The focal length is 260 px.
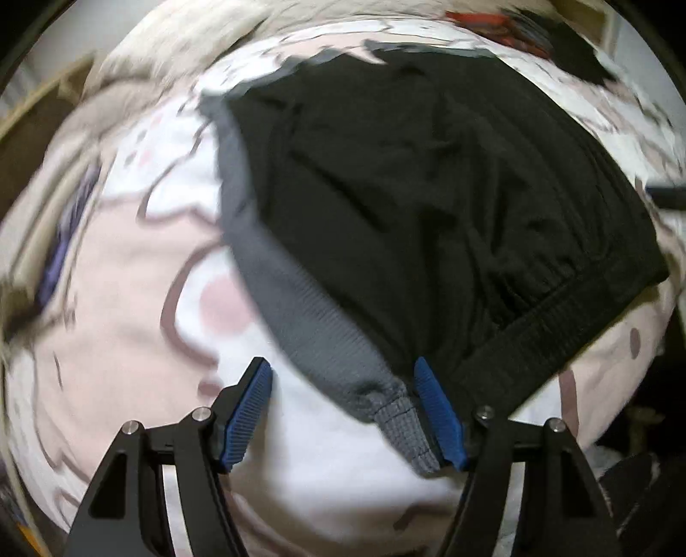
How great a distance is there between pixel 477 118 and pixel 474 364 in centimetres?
20.3

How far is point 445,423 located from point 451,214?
0.11 m

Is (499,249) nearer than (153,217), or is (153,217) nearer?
(499,249)

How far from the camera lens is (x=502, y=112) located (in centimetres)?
17.3

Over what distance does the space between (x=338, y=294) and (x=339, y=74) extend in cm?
27.8

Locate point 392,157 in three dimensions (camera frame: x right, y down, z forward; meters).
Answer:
(0.034, -0.090, 0.155)

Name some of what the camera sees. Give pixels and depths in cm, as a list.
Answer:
- black garment (428,184): 14.4 cm
- grey side panel (309,325): 11.8 cm
- elastic waistband (535,317): 10.7 cm

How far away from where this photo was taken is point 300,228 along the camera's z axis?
0.14 metres

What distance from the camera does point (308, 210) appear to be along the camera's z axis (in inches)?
5.70

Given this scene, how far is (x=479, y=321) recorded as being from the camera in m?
0.11

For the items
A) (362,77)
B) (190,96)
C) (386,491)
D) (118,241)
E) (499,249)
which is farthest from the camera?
(190,96)

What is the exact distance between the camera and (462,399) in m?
0.08

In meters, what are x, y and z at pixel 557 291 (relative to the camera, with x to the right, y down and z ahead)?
(0.118, -0.001, 0.107)

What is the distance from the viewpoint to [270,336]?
121 millimetres

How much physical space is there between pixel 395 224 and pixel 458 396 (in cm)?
9.2

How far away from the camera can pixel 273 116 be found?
191 mm

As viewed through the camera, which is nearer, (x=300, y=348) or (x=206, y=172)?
(x=300, y=348)

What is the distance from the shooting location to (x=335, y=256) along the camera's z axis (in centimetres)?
13.0
